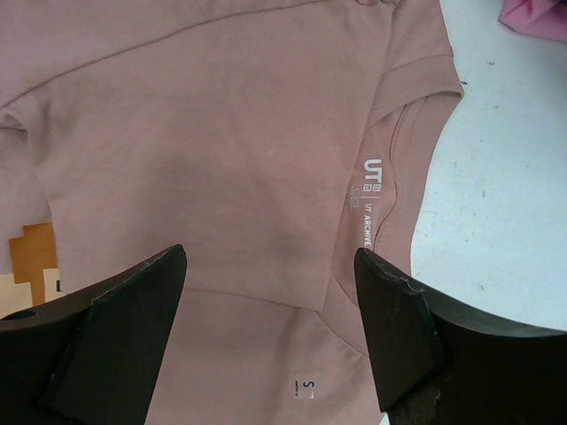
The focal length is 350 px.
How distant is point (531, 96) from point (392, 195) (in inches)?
4.60

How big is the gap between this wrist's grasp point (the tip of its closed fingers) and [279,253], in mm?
72

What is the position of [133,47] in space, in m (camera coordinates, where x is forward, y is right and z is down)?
(0.192, -0.084, -0.096)

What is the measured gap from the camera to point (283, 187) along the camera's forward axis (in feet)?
0.705

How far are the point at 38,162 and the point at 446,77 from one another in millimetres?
248

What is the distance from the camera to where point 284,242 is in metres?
0.220

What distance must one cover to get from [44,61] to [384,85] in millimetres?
195

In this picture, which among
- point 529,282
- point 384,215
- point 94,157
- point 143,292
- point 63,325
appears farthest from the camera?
point 529,282

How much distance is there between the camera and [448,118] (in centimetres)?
22.1

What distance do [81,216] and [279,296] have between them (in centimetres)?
12.9

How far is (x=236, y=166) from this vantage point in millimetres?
210

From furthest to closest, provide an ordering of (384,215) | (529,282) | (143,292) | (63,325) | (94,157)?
(529,282) → (384,215) → (94,157) → (143,292) → (63,325)

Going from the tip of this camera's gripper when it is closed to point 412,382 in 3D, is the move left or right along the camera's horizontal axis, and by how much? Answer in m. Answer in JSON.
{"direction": "right", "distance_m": 0.039}

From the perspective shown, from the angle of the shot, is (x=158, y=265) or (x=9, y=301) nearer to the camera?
(x=158, y=265)

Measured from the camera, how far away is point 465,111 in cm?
22.3

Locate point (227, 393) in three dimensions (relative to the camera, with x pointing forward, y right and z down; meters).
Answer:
(0.232, -0.038, 0.118)

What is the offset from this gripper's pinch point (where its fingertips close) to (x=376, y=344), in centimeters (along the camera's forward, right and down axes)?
(-3.3, 3.8, 2.6)

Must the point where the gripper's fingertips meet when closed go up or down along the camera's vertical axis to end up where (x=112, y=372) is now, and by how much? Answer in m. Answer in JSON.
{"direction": "down", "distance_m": 0.022}

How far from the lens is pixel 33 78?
0.619 ft

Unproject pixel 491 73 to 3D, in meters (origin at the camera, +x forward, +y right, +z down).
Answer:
(0.221, 0.134, -0.093)

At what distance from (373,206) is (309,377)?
0.124 m

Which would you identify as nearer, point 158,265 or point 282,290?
point 158,265

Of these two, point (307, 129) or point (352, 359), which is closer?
point (307, 129)

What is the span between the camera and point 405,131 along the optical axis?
0.719ft

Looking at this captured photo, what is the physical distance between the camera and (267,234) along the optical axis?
0.715ft

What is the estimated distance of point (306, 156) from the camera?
21.3cm

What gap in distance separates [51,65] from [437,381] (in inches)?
9.08
